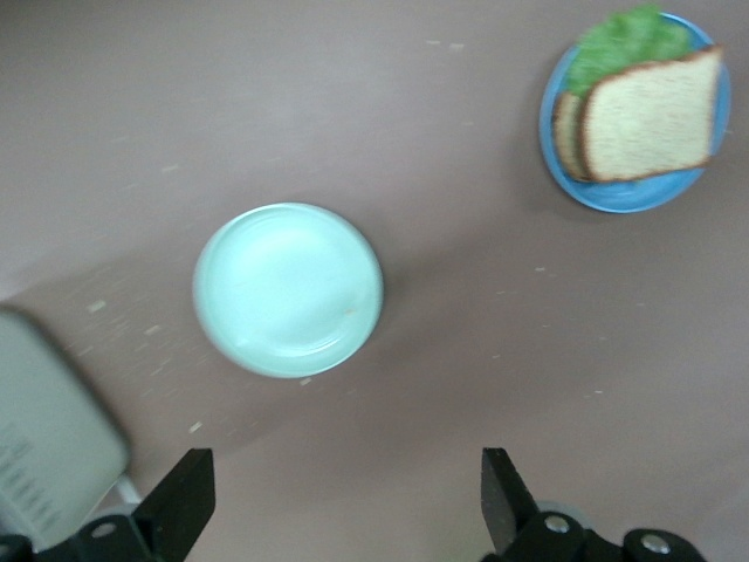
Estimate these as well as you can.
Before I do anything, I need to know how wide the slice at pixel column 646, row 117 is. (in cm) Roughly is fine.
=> 13cm
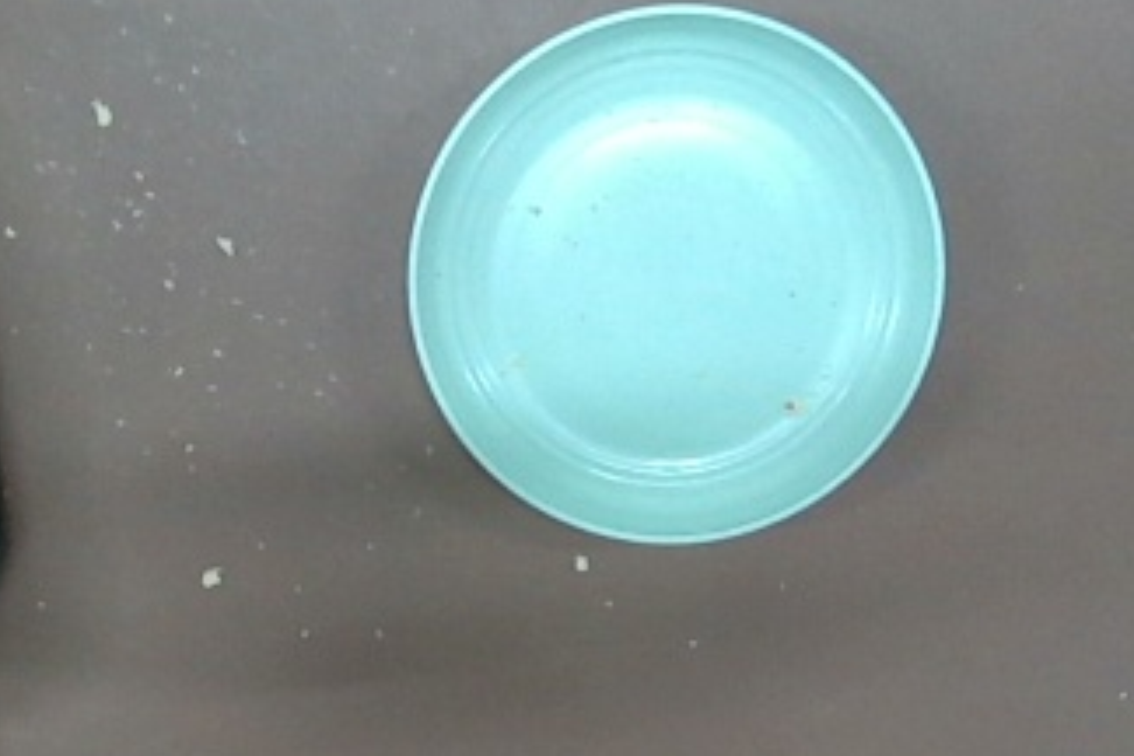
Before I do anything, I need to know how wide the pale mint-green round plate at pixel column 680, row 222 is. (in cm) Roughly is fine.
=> 20cm
